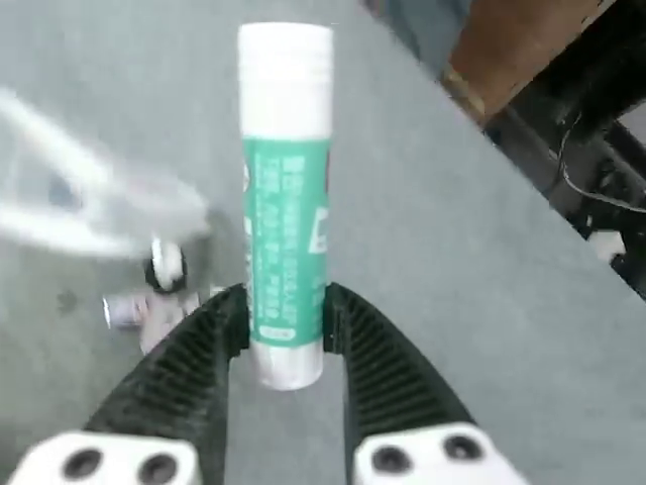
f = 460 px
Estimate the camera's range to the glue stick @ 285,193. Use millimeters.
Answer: 113
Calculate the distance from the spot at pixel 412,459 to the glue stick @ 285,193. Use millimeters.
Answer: 65
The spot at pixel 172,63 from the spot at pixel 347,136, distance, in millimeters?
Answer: 165
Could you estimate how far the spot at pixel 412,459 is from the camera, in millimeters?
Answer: 73
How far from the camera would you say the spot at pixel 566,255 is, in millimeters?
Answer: 443
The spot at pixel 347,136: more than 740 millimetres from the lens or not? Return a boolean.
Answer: false
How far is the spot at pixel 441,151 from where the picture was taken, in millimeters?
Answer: 446
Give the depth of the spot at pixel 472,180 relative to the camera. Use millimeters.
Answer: 444
